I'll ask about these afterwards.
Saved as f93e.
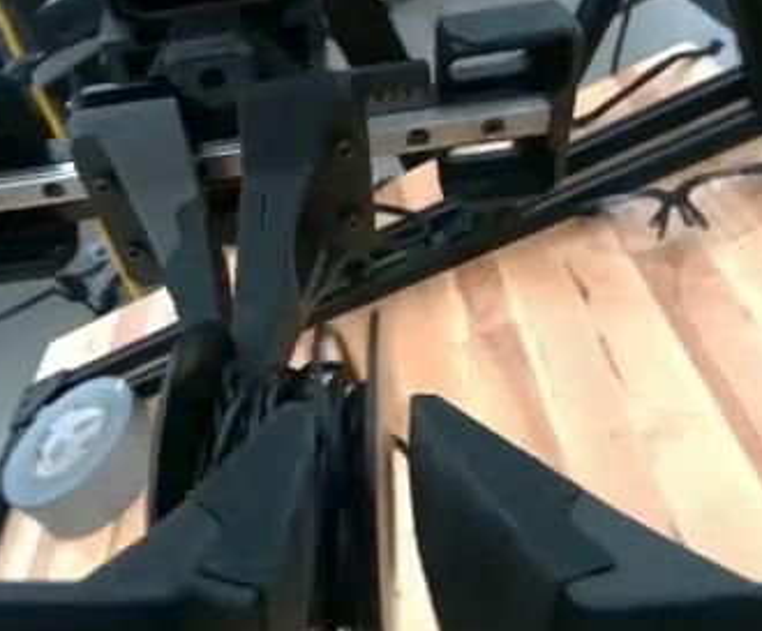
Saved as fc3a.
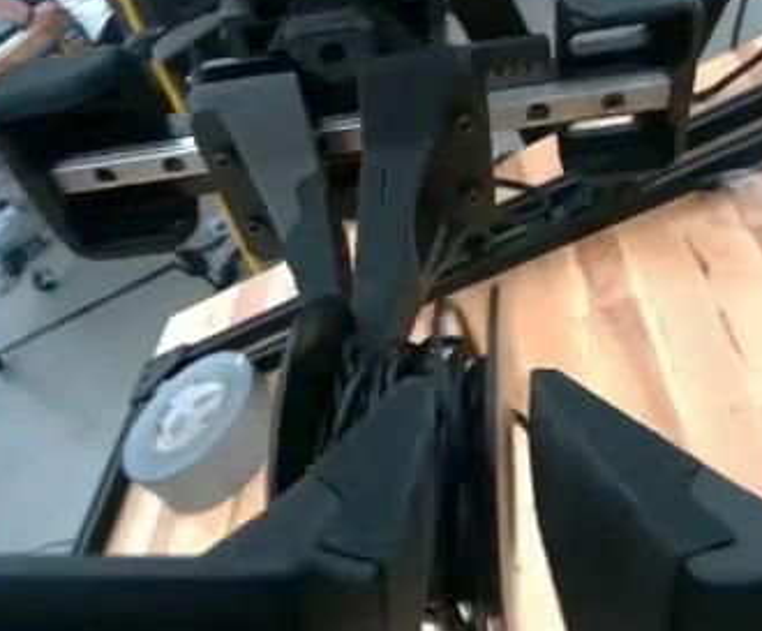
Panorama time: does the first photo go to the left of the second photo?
no
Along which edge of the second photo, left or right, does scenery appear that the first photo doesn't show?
left
